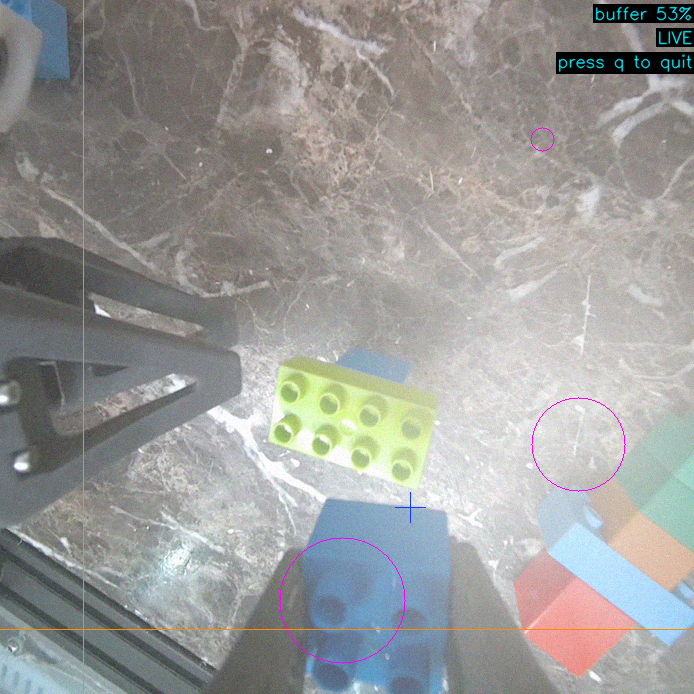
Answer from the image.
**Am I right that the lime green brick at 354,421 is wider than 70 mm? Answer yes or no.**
no

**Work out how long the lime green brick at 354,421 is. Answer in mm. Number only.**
62

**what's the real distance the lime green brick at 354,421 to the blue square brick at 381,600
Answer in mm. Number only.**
74

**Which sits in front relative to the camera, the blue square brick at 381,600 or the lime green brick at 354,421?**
blue square brick

